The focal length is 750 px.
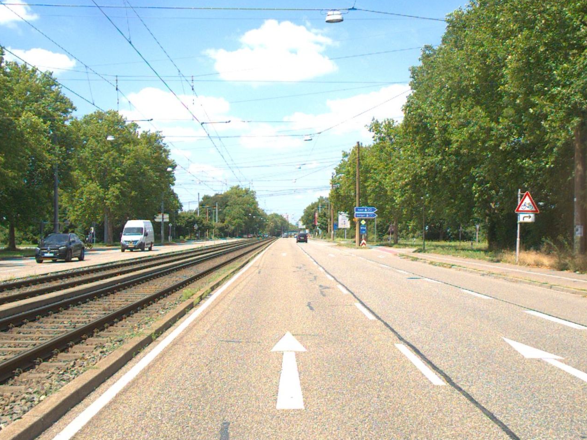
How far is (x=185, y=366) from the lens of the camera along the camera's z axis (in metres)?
8.67

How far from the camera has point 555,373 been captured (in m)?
8.49

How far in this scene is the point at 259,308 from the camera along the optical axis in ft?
50.5

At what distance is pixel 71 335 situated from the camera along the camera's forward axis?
10142mm

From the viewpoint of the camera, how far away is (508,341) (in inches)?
438

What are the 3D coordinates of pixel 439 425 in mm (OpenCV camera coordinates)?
(1200, 1613, 6138)

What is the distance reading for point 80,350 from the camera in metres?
9.88

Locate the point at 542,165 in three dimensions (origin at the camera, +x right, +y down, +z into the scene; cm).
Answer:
(1177, -244, 3537)

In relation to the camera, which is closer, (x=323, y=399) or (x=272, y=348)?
(x=323, y=399)

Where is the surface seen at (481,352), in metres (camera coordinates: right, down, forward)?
(2.55, 1.70, 10.08)

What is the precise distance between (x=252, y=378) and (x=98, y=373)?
1600 millimetres

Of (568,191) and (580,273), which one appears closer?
(580,273)

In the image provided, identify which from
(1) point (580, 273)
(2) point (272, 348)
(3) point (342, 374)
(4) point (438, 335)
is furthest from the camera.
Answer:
(1) point (580, 273)

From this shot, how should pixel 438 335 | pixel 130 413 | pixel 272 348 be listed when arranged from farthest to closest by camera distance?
pixel 438 335, pixel 272 348, pixel 130 413

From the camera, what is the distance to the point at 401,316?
1447cm

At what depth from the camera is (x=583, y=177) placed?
103 feet

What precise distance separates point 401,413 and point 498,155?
124 ft

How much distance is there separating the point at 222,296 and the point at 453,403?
11.6 metres

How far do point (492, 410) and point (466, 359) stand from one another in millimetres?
2929

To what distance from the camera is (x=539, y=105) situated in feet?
89.8

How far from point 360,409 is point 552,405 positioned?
5.99 feet

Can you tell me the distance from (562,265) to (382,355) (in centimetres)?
2353

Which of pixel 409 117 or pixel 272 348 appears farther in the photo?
pixel 409 117
